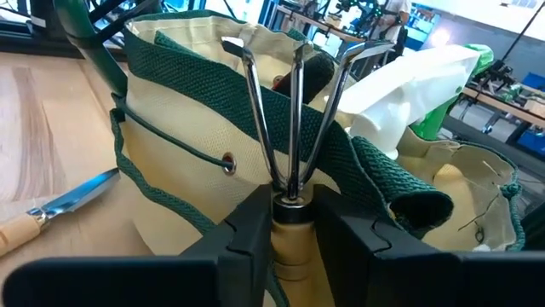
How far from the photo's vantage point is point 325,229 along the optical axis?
0.088 m

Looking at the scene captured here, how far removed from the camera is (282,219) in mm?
94

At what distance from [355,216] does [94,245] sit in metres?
0.179

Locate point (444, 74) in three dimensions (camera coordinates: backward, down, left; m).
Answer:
(-0.114, -0.032, -0.072)

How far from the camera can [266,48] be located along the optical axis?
19.5 cm

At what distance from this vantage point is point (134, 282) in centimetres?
3.3

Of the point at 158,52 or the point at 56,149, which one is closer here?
the point at 158,52

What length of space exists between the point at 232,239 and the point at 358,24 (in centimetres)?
377.4

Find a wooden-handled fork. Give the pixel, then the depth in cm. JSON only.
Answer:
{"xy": [295, 128], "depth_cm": 9.2}

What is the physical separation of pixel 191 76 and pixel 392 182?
0.277ft

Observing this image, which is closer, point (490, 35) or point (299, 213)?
point (299, 213)

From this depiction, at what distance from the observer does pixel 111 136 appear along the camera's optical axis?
280 mm

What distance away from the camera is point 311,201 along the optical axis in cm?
9.5

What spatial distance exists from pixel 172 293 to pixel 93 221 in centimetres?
19.9

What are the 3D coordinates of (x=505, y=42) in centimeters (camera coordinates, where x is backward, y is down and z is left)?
(-354.0, -141.2, -303.2)

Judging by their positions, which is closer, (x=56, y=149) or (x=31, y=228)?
(x=31, y=228)

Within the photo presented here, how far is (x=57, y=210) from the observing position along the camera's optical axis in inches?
7.00

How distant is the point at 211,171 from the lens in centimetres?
11.9
